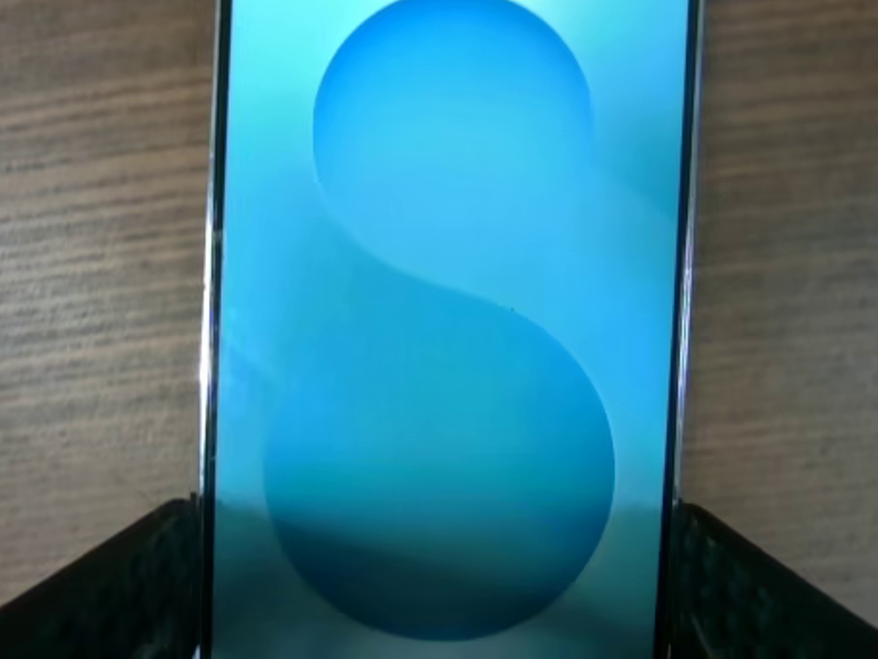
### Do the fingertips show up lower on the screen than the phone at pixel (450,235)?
Yes.

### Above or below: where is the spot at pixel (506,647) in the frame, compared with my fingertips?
In the frame, the spot at pixel (506,647) is below the fingertips.

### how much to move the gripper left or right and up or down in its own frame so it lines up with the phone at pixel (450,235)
It's 3 mm to the right and 43 mm up in the gripper's frame.

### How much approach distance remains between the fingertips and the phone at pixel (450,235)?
14 mm ahead.

